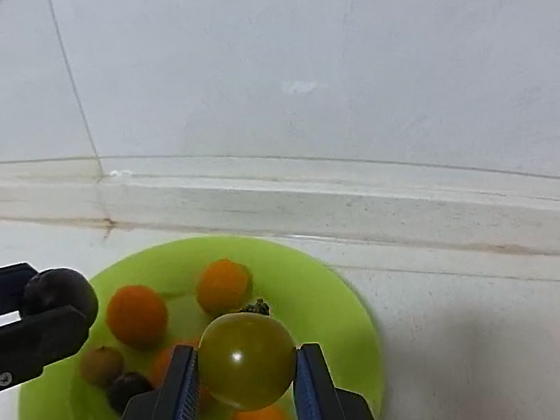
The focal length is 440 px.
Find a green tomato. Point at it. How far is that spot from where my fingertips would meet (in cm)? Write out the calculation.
Where the fingertips would meet: at (249, 359), depth ≈ 12.9 cm
Green tomato: at (245, 358), depth ≈ 10.2 cm
Forward = object depth - fingertip depth = 10.2 - 12.9 = -2.7 cm
Right of the fingertips ≈ -0.1 cm
Down from the fingertips ≈ -0.8 cm
Distance = sqrt(forward^2 + right^2 + down^2) = sqrt((-2.7)^2 + (-0.1)^2 + (-0.8)^2) = 2.8 cm
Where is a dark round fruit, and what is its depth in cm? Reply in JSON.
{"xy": [60, 288], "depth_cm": 14.8}
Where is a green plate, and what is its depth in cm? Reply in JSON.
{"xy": [63, 409], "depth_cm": 23.1}
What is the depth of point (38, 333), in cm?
12.5
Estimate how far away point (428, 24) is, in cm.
22.4
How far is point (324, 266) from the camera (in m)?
0.285
